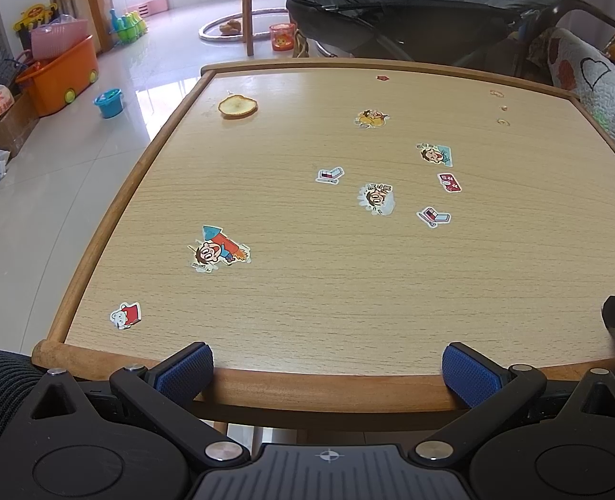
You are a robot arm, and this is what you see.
Question: So how much further back is the point at (494, 157) than the point at (477, 288), then?
Answer: Close to 8.4 cm.

Question: between the point at (360, 171) and the point at (568, 270) which is further from camera
Answer: That would be the point at (360, 171).

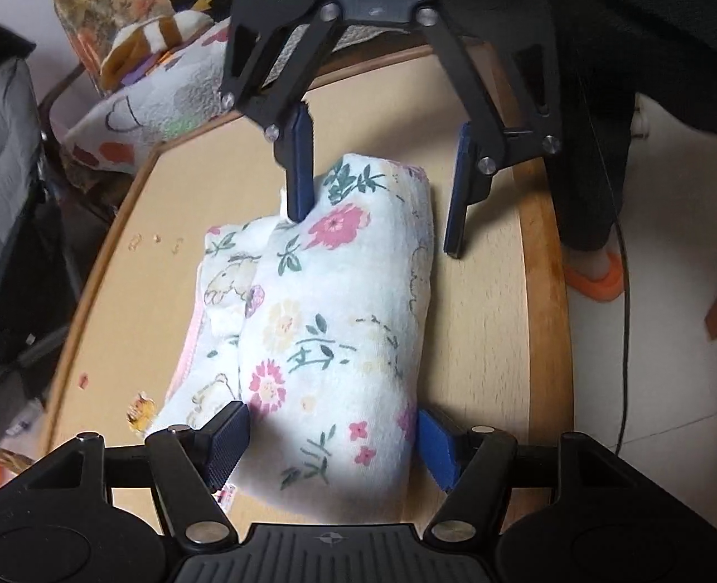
Question: So how much further back is the point at (124, 119) than the point at (536, 19), then?
Answer: Close to 78.7 cm.

Question: between the point at (63, 70) and the point at (234, 191) which is further from camera
Answer: That would be the point at (63, 70).

